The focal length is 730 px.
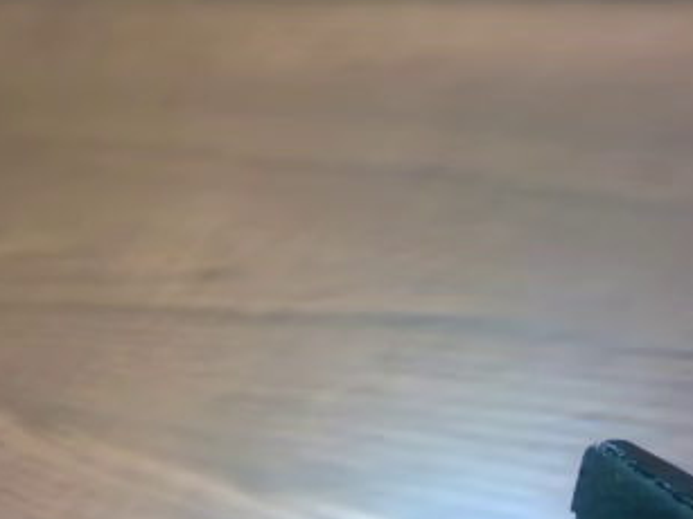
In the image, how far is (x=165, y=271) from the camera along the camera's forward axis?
468 millimetres

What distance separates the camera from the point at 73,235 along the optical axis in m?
0.491

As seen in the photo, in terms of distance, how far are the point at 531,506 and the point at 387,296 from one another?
0.437 feet

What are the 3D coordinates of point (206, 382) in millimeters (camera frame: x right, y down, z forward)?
(-82, 71, 425)

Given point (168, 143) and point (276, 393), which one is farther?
point (168, 143)

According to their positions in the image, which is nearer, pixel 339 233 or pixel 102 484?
pixel 102 484

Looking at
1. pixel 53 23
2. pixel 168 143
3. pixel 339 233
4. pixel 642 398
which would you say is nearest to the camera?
pixel 642 398

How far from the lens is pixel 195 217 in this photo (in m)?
0.487

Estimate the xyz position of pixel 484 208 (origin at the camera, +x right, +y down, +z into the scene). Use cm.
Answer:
(8.2, -3.2, 46.5)

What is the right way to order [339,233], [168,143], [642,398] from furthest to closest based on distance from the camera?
[168,143], [339,233], [642,398]

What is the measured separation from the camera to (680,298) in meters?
0.421

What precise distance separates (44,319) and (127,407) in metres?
0.091

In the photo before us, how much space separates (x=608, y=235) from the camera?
0.445 m

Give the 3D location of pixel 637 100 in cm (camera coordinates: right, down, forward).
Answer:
(18.3, -10.2, 49.3)

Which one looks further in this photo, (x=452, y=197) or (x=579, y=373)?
(x=452, y=197)

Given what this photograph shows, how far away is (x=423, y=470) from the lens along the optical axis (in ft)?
1.273

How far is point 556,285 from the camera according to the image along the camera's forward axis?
17.03 inches

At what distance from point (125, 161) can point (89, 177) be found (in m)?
0.029

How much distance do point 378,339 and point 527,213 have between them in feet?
0.394

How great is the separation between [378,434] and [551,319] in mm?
114

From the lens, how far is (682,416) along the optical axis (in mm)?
389

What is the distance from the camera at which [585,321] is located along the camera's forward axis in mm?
420

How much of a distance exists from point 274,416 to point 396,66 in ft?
0.886
